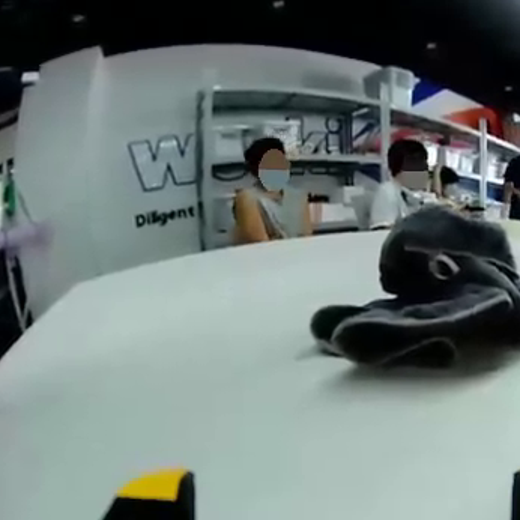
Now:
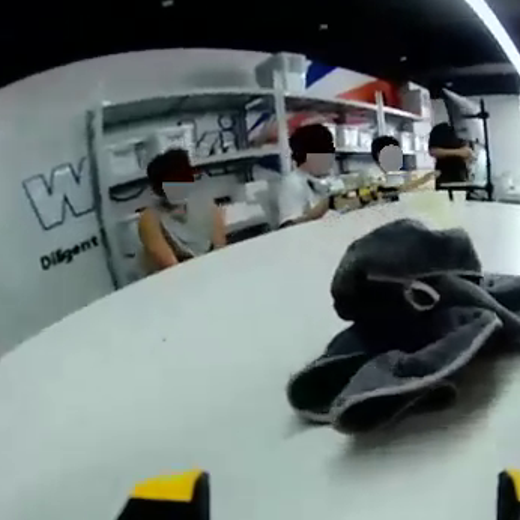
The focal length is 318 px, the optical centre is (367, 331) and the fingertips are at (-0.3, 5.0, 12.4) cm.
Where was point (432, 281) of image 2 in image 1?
[457, 258]
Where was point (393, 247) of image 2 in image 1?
[427, 224]
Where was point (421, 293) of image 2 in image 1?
[443, 265]
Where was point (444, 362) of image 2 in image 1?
[444, 314]
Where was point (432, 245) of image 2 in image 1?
[465, 230]
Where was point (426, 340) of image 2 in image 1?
[435, 299]
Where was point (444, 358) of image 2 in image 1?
[445, 311]
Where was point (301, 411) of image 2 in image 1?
[318, 340]
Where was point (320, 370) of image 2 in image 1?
[340, 309]
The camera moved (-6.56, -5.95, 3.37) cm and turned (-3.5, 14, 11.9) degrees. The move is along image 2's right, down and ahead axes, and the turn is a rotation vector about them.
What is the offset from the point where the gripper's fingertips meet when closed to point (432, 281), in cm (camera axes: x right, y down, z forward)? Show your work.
In image 1: (457, 258)
Lens distortion: small
Corrected for the turn = (457, 258) rotated by (3.5, -14, -11.9) degrees = (360, 231)
Shift in x = 360 - 432 = -72 px
Pixels from centre = 360 - 367 = -7 px
Depth = (focal length * move right - pixels from centre * move ahead) / shift = (318 * (-6.56) - (-7) * 3.37) / (-72) = (-2086.08 - (-23.59)) / (-72) = -2062.49 / (-72) = 28.6 cm
Right of the camera = (x - centre x) * depth / focal length = (432 - 367) * 28.6 / 318 = 5.8 cm
Down from the camera = (y - centre y) * depth / focal length = (281 - 331) * 28.6 / 318 = -4.5 cm
Offset = (right, down, depth) - fingertips = (5.8, -4.5, 28.6) - (-0.3, 5.0, 12.4) = (6.1, -9.5, 16.2) cm
Between the fingers? no
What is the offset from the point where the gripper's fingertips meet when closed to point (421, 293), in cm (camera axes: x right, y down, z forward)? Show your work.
In image 1: (443, 265)
Lens distortion: small
Corrected for the turn = (443, 265) rotated by (3.5, -14, -11.9) degrees = (348, 240)
Shift in x = 348 - 421 = -73 px
Pixels from centre = 348 - 367 = -19 px
Depth = (focal length * move right - pixels from centre * move ahead) / shift = (318 * (-6.56) - (-19) * 3.37) / (-73) = (-2086.08 - (-64.03)) / (-73) = -2022.05 / (-73) = 27.7 cm
Right of the camera = (x - centre x) * depth / focal length = (421 - 367) * 27.7 / 318 = 4.7 cm
Down from the camera = (y - centre y) * depth / focal length = (293 - 331) * 27.7 / 318 = -3.3 cm
Offset = (right, down, depth) - fingertips = (4.7, -3.3, 27.7) - (-0.3, 5.0, 12.4) = (5.0, -8.3, 15.3) cm
Between the fingers? no
